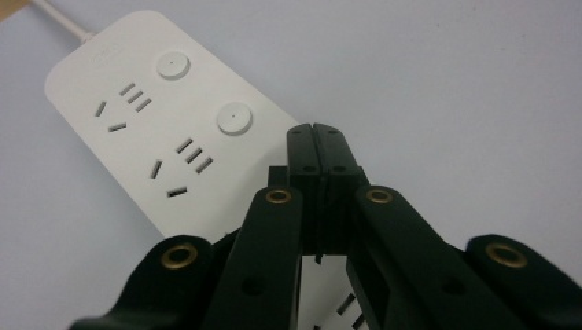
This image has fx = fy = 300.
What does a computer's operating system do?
It manages the computer's hardware and lets other programs run on it.
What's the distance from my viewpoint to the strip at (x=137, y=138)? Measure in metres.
0.125 m
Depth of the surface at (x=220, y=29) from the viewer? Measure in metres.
0.186 m
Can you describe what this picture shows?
A black two-fingered gripper is held over a white power strip with round buttons, lying on a plain pale surface.
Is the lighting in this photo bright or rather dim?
Rather dim
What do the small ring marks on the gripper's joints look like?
Brass-coloured rings
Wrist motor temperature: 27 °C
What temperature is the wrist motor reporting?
The wrist motor is reporting 27 °C.
